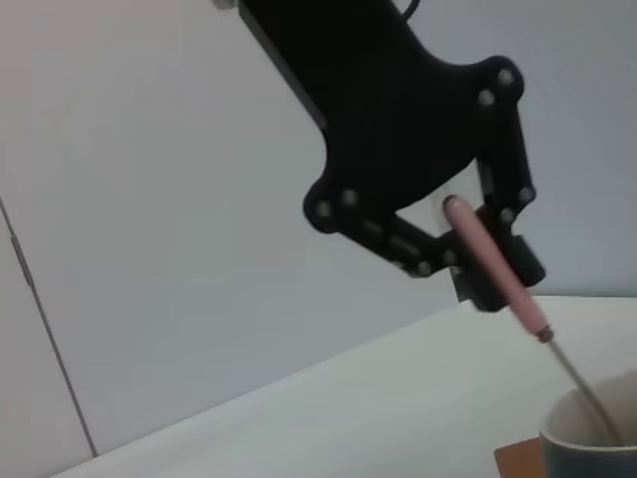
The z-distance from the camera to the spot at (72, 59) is 87.4 centimetres.
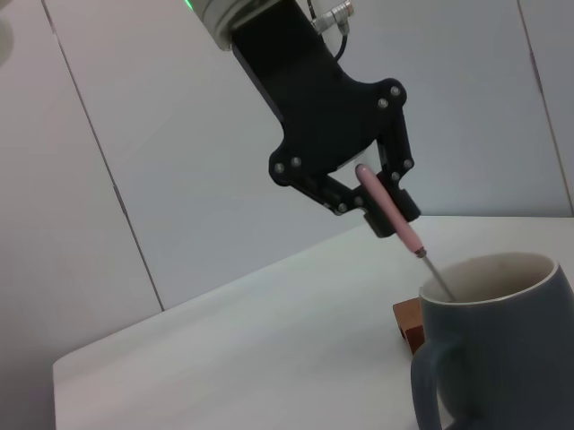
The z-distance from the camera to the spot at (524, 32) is 63.3 centimetres.
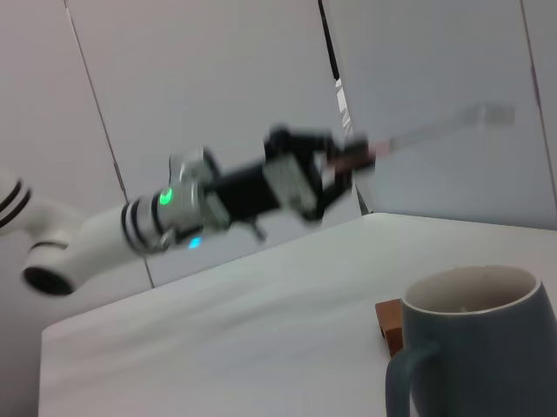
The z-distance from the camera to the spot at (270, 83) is 93.3 centimetres.
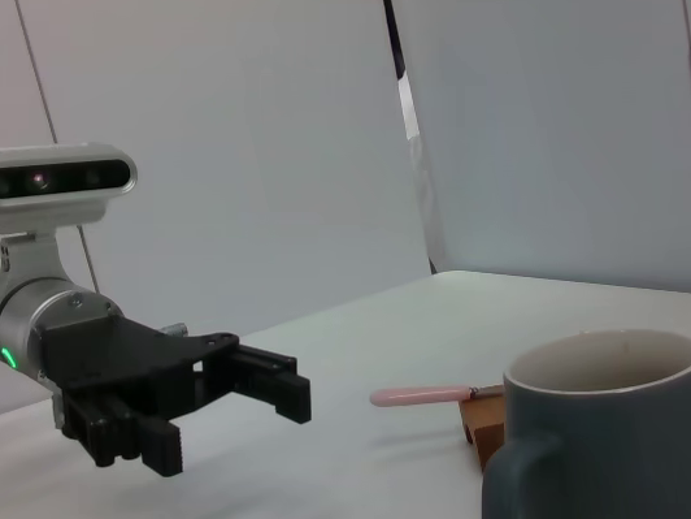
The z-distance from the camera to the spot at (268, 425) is 59.7 centimetres.
